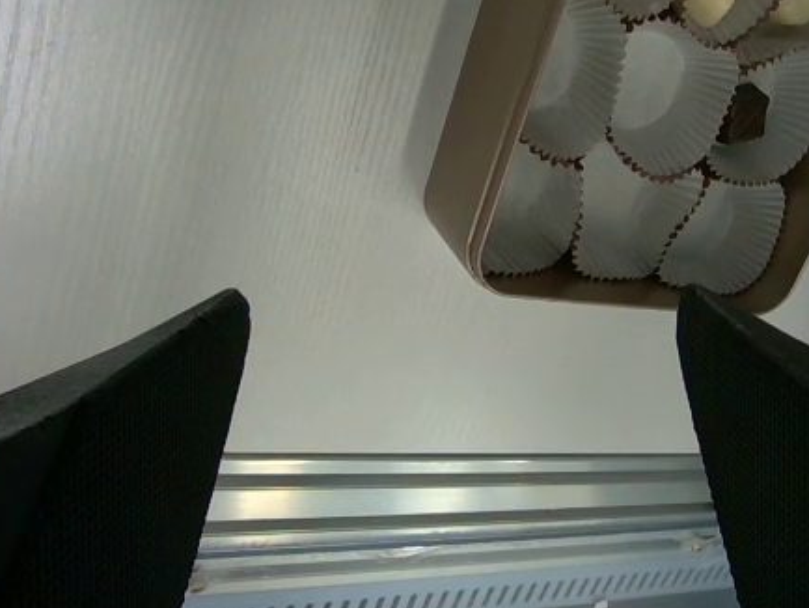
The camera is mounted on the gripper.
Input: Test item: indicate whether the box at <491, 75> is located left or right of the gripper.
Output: Right
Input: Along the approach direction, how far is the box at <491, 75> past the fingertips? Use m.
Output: ~0.144 m
